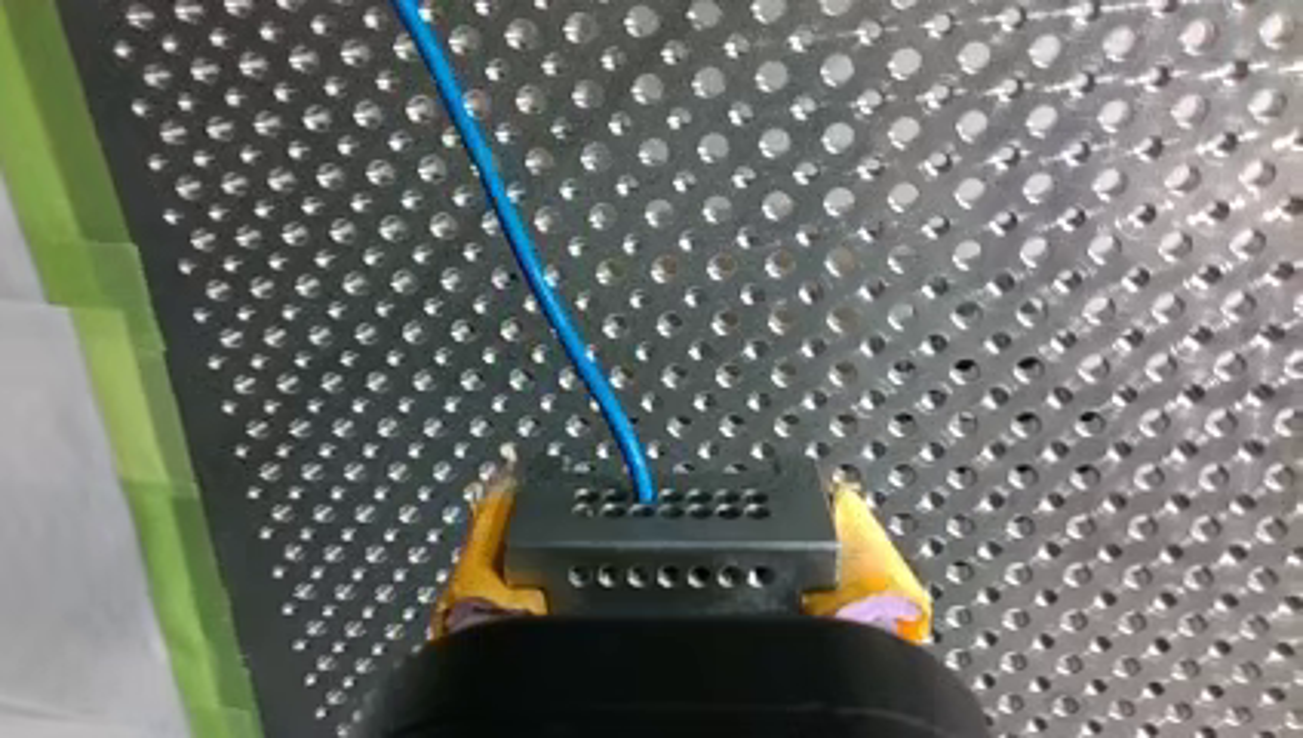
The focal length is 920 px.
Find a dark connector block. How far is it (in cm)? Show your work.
Location: (671, 524)
Edge pixels: (505, 534), (834, 538)
Size in the image = sqrt((834 - 505)^2 + (538 - 534)^2) = 329 px
Real size: about 4.1 cm
Distance from the camera = focal length * real size / size in the image = 920 * 4.1 / 329 = 11.5 cm
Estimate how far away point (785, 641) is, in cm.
8.2
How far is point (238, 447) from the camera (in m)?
0.394
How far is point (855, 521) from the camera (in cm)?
12.6
